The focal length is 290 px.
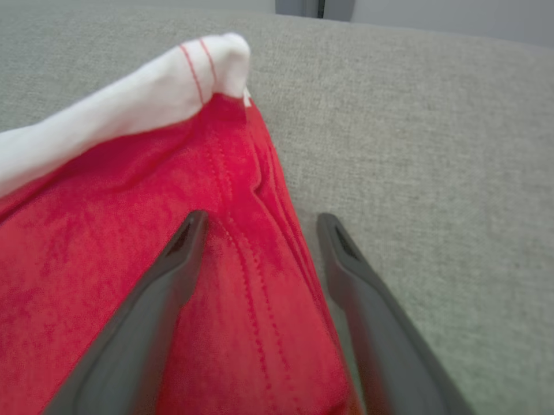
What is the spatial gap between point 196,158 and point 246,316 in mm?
60

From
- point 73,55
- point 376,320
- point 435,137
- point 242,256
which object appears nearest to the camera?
point 376,320

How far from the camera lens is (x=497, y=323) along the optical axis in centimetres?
8.8

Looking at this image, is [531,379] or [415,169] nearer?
[531,379]

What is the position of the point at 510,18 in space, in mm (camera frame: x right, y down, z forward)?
(296, -239, 354)

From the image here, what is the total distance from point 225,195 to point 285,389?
62mm

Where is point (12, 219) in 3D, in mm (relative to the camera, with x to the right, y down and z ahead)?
(-95, 4, 95)

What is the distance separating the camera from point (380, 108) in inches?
4.79

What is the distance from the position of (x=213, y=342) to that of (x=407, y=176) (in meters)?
0.09

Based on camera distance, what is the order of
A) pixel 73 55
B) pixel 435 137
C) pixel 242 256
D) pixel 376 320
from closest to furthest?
pixel 376 320 → pixel 242 256 → pixel 435 137 → pixel 73 55

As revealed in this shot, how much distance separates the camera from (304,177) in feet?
0.35

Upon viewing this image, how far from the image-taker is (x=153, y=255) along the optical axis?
0.303 feet

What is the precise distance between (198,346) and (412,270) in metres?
0.07

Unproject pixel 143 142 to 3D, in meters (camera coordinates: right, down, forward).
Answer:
(-0.050, -0.025, 0.104)

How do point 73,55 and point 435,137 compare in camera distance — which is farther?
point 73,55

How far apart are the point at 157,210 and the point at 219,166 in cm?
2.7

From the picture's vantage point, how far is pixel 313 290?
8.9 centimetres

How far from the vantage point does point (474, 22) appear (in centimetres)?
37.1

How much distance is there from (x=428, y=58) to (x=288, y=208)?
0.11m

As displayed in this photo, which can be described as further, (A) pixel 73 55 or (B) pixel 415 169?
(A) pixel 73 55

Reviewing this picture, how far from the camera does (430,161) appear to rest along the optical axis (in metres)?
0.11

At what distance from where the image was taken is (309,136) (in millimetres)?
115

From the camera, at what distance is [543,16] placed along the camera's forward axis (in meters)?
0.34
